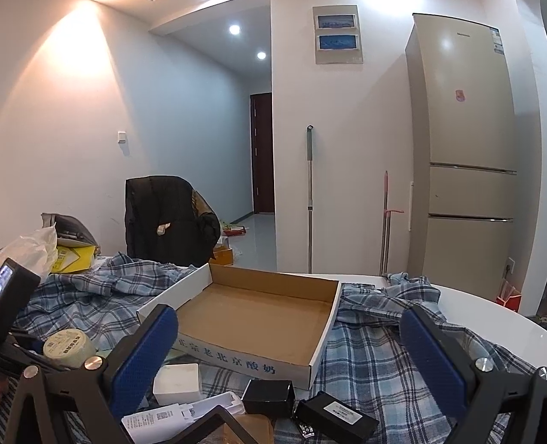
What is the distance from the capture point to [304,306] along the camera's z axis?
0.393m

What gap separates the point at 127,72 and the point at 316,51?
162.2 centimetres

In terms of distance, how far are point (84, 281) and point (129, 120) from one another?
209.1cm

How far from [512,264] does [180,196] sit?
7.146ft

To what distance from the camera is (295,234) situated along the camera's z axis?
6.151 ft

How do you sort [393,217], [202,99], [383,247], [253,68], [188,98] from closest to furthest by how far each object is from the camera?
[383,247] < [393,217] < [188,98] < [202,99] < [253,68]

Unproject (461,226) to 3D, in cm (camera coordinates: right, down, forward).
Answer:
(93.3, 1.7, 107.7)

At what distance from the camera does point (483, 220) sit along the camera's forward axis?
1025 mm

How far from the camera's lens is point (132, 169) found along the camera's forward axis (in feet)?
6.799

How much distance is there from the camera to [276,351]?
0.298 metres

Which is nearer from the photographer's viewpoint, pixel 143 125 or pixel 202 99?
pixel 143 125

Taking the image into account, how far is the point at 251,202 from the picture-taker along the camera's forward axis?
188.63 inches

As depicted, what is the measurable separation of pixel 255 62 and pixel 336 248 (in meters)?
3.189

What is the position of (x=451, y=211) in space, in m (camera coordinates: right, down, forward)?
(0.871, -0.059, 1.082)

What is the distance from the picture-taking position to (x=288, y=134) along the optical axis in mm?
1750

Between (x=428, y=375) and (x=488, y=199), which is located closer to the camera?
(x=428, y=375)

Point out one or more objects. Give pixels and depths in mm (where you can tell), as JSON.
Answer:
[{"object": "round white table", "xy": [546, 356]}, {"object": "black jacket", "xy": [168, 219], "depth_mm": 1570}, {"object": "mop", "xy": [310, 205], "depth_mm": 1779}, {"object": "tall beige fridge", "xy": [464, 146], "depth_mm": 986}, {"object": "dark wooden door", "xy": [262, 154], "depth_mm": 4586}]

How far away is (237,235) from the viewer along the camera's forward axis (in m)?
3.517
